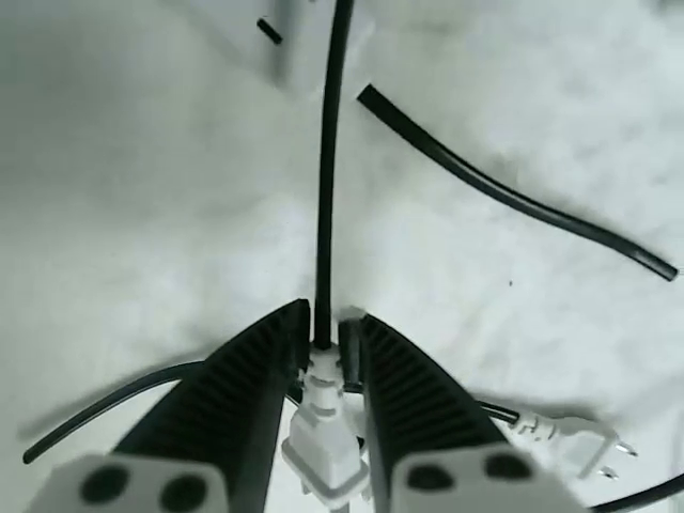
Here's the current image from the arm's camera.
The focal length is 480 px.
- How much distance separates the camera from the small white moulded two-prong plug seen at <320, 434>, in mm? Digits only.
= 129
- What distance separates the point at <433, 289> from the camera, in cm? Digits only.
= 16.3
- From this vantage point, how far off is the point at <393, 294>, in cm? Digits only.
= 16.1
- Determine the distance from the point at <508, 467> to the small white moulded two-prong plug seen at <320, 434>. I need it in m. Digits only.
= 0.064
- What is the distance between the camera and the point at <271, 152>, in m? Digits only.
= 0.141
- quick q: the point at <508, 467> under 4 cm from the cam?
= no
